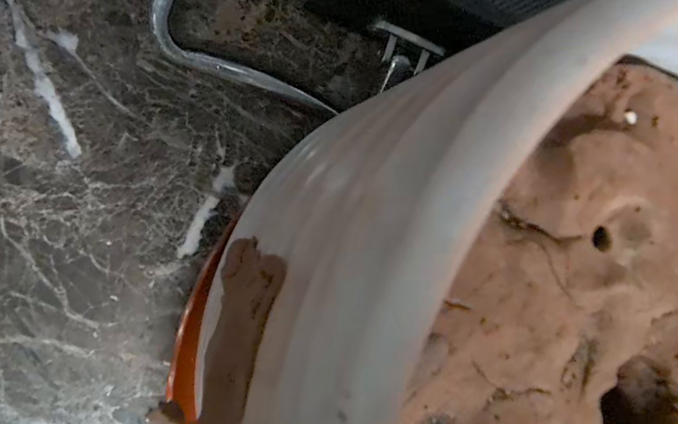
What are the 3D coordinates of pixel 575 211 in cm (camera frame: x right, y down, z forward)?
(4.9, -0.1, 12.9)

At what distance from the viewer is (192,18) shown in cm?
22.8

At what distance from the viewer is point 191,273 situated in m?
0.232

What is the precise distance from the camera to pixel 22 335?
212mm

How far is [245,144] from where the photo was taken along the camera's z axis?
0.780ft

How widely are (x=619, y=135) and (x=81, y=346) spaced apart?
7.51 inches

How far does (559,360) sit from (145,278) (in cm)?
15.4

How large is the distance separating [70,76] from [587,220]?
182mm

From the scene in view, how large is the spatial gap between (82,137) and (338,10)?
0.364 ft

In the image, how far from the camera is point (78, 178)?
216mm

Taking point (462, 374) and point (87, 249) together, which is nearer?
point (462, 374)

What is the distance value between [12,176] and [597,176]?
192 millimetres

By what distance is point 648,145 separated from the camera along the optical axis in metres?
0.132

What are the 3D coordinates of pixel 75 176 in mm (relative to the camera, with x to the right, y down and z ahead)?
(-100, -13, 216)

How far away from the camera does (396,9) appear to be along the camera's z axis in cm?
21.6

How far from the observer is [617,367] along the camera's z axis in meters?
0.137

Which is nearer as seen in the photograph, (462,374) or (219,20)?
(462,374)

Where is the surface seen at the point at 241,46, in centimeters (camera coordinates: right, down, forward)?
(-4.1, -6.4, 23.5)

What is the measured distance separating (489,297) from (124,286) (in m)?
0.149

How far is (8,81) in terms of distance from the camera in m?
0.206
